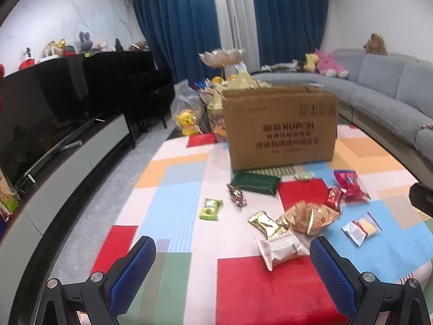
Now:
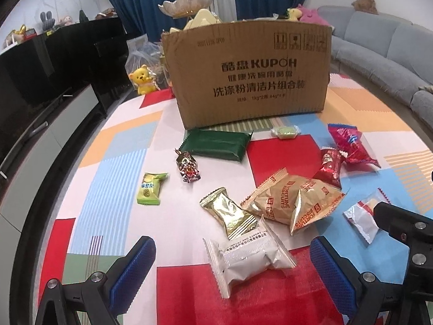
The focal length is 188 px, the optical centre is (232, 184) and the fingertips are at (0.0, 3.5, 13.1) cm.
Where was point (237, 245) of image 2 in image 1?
[276, 239]
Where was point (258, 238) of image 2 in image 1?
[288, 236]
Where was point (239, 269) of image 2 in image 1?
[278, 252]
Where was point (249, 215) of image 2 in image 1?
[281, 227]
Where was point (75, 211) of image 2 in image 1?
[137, 220]
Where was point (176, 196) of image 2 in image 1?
[230, 215]
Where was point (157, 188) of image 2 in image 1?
[216, 209]
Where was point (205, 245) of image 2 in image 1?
[254, 243]
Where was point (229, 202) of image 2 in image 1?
[268, 219]
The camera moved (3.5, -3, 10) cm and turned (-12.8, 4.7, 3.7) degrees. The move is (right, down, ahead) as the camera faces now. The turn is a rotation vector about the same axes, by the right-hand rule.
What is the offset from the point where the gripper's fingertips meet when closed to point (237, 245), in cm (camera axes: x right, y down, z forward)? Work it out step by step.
Match in image 1: (276, 239)
Lens distortion: small
With the camera's turn undone = (276, 239) rotated by (12.8, -4.7, -3.7) degrees = (261, 193)
Shift in y = 193 - 245 = -52 px
Pixels from centre = 193 - 184 = 9 px
Depth = (focal length * move down - pixels from centre * move ahead) / shift = (188 * (-3) - 9 * 10) / (-52) = (-564 - 90) / (-52) = -654 / (-52) = 12.6 cm
Right of the camera ≈ 0.3 cm
Down from the camera ≈ 4.3 cm
From the fingertips = (right, down, depth) - fingertips = (0.3, 4.3, 12.6) - (0.0, 3.5, 13.1) = (0.3, 0.8, -0.5) cm
Between the fingers? yes
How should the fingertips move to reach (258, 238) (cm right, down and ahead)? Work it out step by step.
Match in image 1: (288, 236)
Lens distortion: small
With the camera's turn undone = (288, 236) rotated by (12.8, -4.7, -3.7) degrees = (272, 189)
Shift in y = 189 - 238 = -49 px
Pixels from centre = 189 - 184 = 5 px
Depth = (focal length * move down - pixels from centre * move ahead) / shift = (188 * (-3) - 5 * 10) / (-49) = (-564 - 50) / (-49) = -614 / (-49) = 12.5 cm
Right of the camera ≈ 1.8 cm
Down from the camera ≈ 3.8 cm
From the fingertips = (right, down, depth) - fingertips = (1.8, 3.8, 12.5) - (0.0, 3.5, 13.1) = (1.8, 0.3, -0.6) cm
Between the fingers? yes
